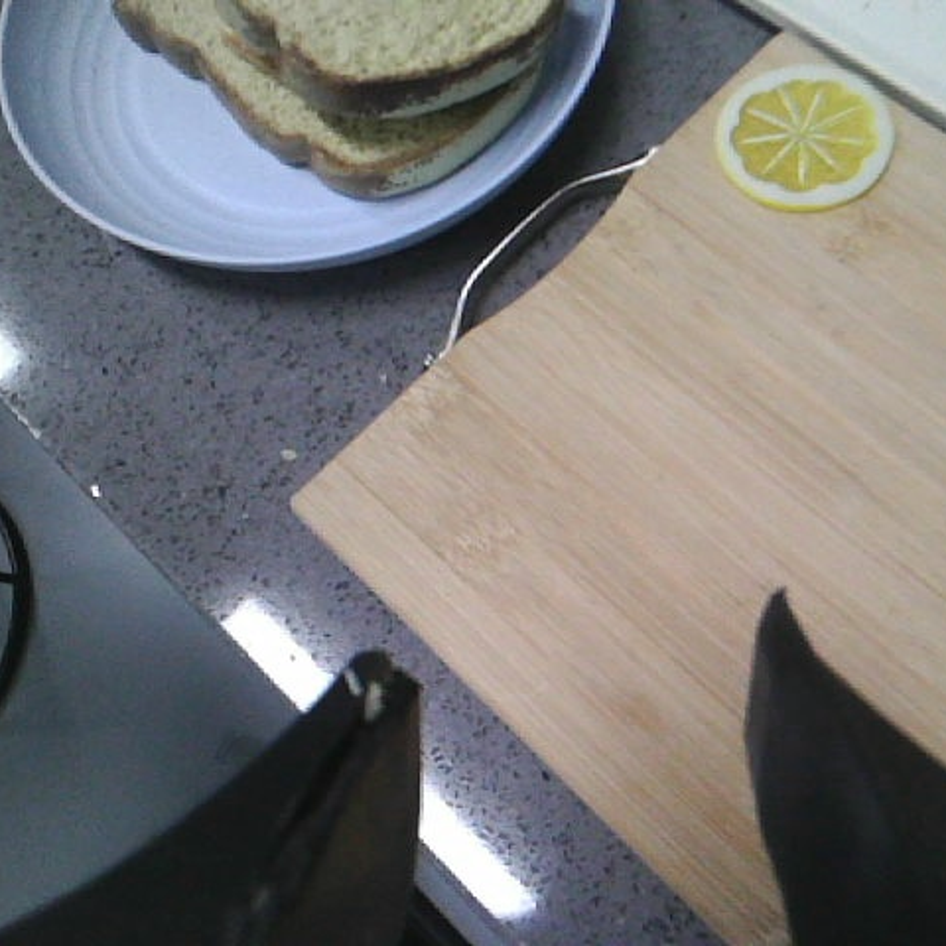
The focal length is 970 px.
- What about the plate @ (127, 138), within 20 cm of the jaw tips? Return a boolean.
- False
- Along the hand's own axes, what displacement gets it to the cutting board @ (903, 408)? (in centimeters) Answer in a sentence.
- The hand-frame displacement from the fingertips to the cutting board @ (903, 408) is 10.1 cm right, 2.1 cm down and 18.4 cm forward.
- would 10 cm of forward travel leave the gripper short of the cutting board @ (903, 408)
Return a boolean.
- True
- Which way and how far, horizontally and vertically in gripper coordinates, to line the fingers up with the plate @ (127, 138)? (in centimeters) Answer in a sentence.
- In the tool frame, pointing the fingers straight at the plate @ (127, 138) calls for a shift of 16.9 cm left and 5.1 cm up.
